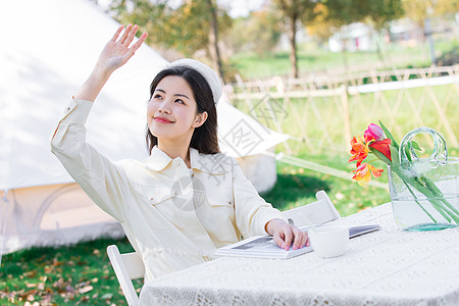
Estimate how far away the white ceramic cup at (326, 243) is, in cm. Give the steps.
Edge pixels: (309, 239), (349, 239)
Actual span ~ 9.9 cm
Span in the image = 349 - 309 = 40 px
Focal length ~ 580 px
Depth = focal length * actual span / span in the image = 580 * 9.9 / 40 = 143.6 cm
